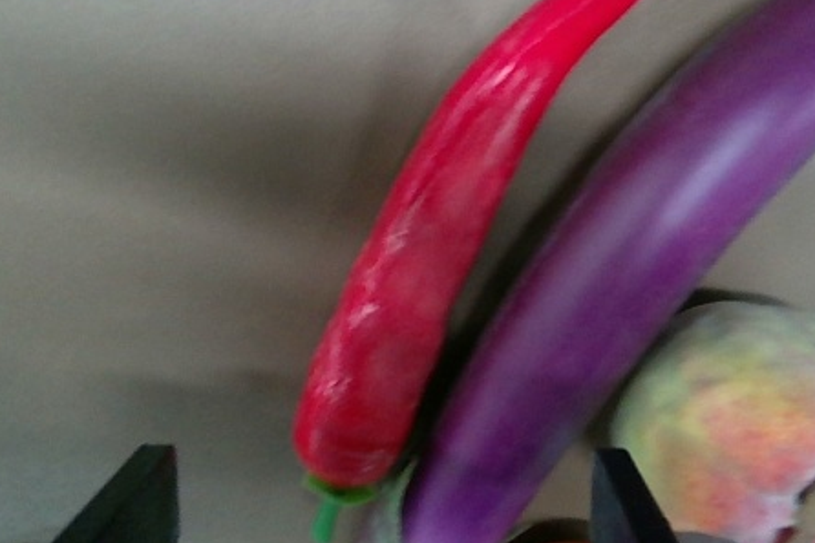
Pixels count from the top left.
Along the horizontal axis of the image, is the eggplant left or right of the chili? Answer: Right
Direction check: does moving the peach to the chili mean going left or right in the image? Answer: Left
Does the chili need to move down or up in the image so that it reaches the peach? Answer: Down
